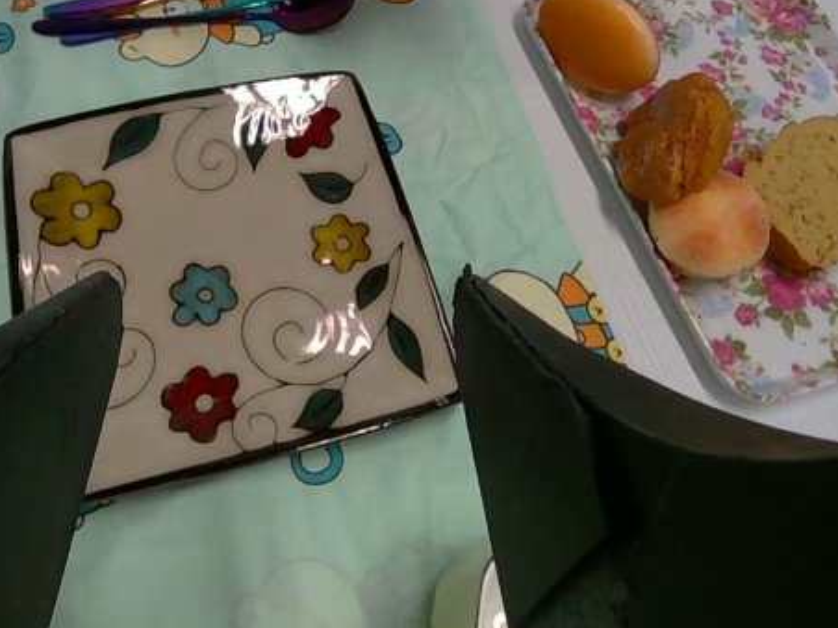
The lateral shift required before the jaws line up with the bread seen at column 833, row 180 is 12.2 inches right.
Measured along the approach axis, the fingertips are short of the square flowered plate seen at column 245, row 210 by 7.0 inches.
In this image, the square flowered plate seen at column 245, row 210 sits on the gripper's left.
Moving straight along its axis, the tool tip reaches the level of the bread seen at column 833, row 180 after 8.0 inches.
